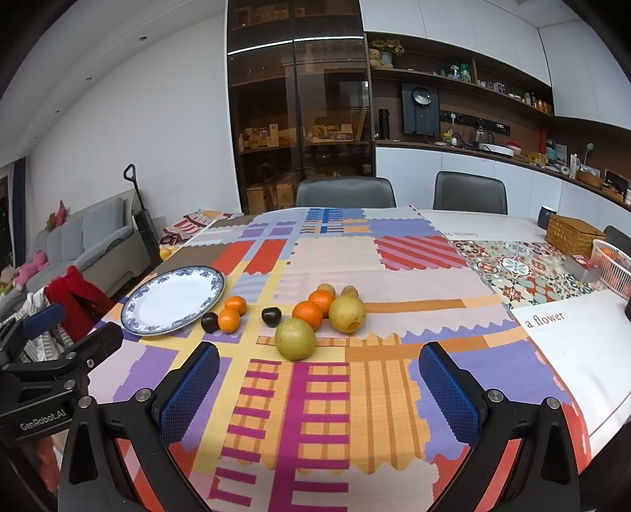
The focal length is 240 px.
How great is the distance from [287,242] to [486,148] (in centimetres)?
136.6

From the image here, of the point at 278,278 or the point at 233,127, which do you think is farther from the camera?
the point at 233,127

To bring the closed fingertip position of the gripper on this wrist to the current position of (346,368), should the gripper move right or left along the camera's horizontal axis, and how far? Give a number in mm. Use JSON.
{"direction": "right", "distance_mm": 29}

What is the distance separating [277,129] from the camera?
1290 millimetres

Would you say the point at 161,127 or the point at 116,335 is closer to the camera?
the point at 116,335

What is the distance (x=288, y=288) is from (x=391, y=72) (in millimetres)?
1540

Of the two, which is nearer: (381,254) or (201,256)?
(381,254)

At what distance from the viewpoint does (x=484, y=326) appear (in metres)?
0.288

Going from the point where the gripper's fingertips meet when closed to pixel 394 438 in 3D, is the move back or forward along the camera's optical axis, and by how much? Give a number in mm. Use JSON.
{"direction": "forward", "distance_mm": 49}

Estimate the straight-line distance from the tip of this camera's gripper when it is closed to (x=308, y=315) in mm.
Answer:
170

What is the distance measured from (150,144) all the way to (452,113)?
2419 mm

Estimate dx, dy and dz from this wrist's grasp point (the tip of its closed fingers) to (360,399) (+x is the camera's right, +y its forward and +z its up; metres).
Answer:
(0.040, 0.093, -0.094)

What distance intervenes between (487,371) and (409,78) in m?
1.754

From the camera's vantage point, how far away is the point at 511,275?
0.393 metres

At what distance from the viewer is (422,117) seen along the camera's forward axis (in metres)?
1.308

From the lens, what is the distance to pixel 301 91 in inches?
44.85

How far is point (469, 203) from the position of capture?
88.3 centimetres

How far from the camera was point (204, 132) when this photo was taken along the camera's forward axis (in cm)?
148.4

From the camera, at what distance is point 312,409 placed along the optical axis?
0.706ft

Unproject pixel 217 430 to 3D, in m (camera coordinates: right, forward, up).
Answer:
(-0.102, 0.190, -0.159)

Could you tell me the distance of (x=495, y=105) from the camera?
1192 millimetres

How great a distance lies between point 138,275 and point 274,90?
1951 millimetres

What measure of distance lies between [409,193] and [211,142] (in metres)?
1.460

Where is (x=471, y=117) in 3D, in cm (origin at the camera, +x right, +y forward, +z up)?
(112.8, 127.3, 114.5)

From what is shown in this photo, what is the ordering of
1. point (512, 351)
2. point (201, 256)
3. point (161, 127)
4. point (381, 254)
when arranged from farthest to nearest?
point (161, 127), point (201, 256), point (381, 254), point (512, 351)

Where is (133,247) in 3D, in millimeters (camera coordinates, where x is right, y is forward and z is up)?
(-1680, 1718, 223)

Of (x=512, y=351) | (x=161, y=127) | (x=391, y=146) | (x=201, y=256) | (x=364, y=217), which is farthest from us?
(x=161, y=127)
